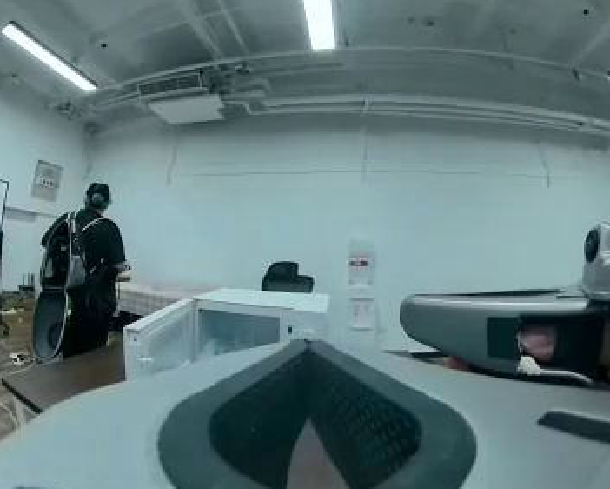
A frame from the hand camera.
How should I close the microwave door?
Push it shut gently.
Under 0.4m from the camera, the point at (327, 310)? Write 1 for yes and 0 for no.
0
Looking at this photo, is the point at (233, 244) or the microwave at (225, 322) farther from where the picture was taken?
point at (233, 244)
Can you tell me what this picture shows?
A white-walled room with an open white microwave on a dark table, a person in black wearing a backpack and headphones facing away, and parts of grey gripper equipment in the foreground.
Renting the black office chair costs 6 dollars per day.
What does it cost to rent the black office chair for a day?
6 dollars
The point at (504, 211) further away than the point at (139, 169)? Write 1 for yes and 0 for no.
0
